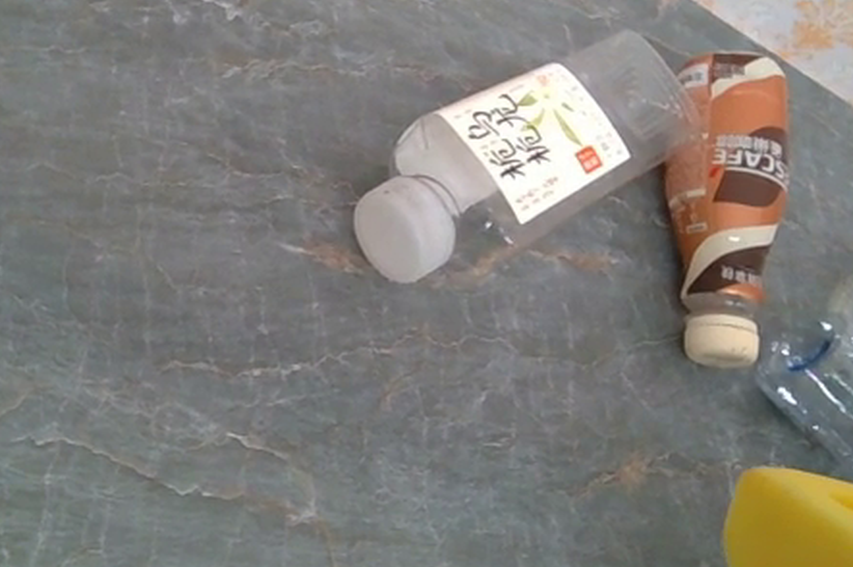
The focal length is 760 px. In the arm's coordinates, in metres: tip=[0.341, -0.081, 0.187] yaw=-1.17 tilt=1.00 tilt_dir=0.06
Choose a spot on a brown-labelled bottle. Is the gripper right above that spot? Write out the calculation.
Brown-labelled bottle: pixel (732, 193)
Going straight down, the gripper lands at: (96, 565)
Offset right in the image ≈ 0.274 m
Offset up in the image ≈ 0.167 m
Image right, in the arm's axes = (cos(yaw), sin(yaw)) = (cos(-1.17), sin(-1.17)) = (0.390, -0.921)
Image up, in the arm's axes = (-sin(yaw), cos(yaw)) = (0.921, 0.390)
Move = offset right * image right + offset up * image up = 0.274 * (0.390, -0.921) + 0.167 * (0.921, 0.390) = (0.261, -0.187) m
Target = tip + move = (0.341, -0.081) + (0.261, -0.187) = (0.602, -0.268) m
Length of the move = sqrt(0.261^2 + (-0.187)^2) = 0.321 m
Lined up (within 0.02 m)? 0.321 >= 0.02, so no
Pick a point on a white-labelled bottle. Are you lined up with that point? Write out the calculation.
White-labelled bottle: pixel (533, 157)
Going straight down, the gripper lands at: (96, 565)
Offset right in the image ≈ 0.147 m
Offset up in the image ≈ 0.155 m
Image right, in the arm's axes = (cos(yaw), sin(yaw)) = (cos(-1.17), sin(-1.17)) = (0.390, -0.921)
Image up, in the arm's axes = (-sin(yaw), cos(yaw)) = (0.921, 0.390)
Move = offset right * image right + offset up * image up = 0.147 * (0.390, -0.921) + 0.155 * (0.921, 0.390) = (0.200, -0.075) m
Target = tip + move = (0.341, -0.081) + (0.200, -0.075) = (0.541, -0.156) m
Length of the move = sqrt(0.200^2 + (-0.075)^2) = 0.214 m
Lined up (within 0.02 m)? 0.214 >= 0.02, so no
